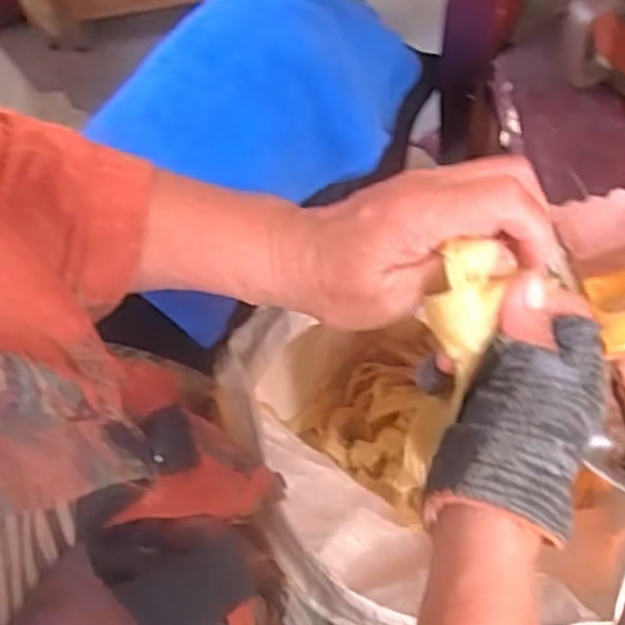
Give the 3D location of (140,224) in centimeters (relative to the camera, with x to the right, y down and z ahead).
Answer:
(-7.3, -3.5, 36.5)

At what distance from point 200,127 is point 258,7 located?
7.9 cm

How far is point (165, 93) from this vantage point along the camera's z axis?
510 millimetres

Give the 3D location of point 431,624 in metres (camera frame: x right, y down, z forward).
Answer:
(0.049, 0.131, 0.292)

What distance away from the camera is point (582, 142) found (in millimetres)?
474

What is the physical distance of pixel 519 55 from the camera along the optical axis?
1.681ft

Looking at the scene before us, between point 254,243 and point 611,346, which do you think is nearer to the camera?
point 254,243

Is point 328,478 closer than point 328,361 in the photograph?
Yes

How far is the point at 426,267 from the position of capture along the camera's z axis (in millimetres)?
324

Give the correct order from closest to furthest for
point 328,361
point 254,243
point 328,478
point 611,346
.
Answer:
point 254,243 < point 611,346 < point 328,478 < point 328,361

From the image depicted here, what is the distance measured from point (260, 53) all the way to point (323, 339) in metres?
0.41

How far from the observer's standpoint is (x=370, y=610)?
1.508 ft

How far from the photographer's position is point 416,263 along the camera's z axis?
325mm

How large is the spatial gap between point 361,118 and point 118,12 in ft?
2.00

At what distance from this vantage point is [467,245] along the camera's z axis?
313mm

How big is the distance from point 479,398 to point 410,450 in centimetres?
11.1

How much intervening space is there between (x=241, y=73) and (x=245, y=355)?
7.30 inches

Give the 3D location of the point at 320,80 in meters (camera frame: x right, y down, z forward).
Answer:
(0.011, -0.141, 0.511)

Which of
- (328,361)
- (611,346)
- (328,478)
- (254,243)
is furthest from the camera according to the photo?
(328,361)

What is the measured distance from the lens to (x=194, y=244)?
0.36 m

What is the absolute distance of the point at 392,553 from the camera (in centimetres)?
61.3
